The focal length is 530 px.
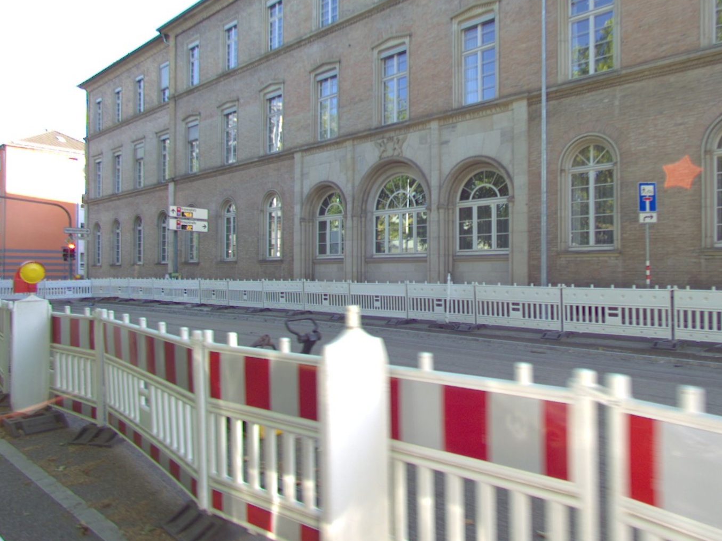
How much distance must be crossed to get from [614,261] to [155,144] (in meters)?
25.3

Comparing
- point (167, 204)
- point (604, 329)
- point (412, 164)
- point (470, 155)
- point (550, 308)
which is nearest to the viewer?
point (604, 329)

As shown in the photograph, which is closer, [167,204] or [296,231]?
[296,231]

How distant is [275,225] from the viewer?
72.2 feet

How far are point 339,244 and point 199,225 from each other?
8146mm

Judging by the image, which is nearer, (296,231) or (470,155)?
(470,155)

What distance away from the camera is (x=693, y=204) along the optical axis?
1113 centimetres

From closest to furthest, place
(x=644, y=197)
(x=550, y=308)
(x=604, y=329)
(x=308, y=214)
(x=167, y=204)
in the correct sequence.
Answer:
(x=604, y=329) → (x=644, y=197) → (x=550, y=308) → (x=308, y=214) → (x=167, y=204)

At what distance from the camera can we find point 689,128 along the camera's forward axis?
11185 millimetres

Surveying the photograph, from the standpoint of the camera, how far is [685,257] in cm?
1124

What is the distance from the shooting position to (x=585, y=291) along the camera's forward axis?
35.2 feet

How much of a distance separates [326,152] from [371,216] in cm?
306

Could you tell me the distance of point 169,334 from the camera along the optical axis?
13266 mm

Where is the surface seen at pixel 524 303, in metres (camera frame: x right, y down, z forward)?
(3.65, 0.71, 11.68)

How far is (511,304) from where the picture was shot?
11913 millimetres

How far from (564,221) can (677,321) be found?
348 centimetres

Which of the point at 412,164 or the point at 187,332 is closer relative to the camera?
the point at 187,332

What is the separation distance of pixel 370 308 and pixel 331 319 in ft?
3.95

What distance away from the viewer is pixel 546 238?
1320 cm

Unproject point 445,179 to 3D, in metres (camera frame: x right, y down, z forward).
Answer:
(2.54, -2.64, 15.67)

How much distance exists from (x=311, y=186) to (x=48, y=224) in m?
40.2

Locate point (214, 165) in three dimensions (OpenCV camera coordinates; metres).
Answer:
(-6.71, -4.73, 24.87)

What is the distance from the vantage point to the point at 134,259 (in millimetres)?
31765
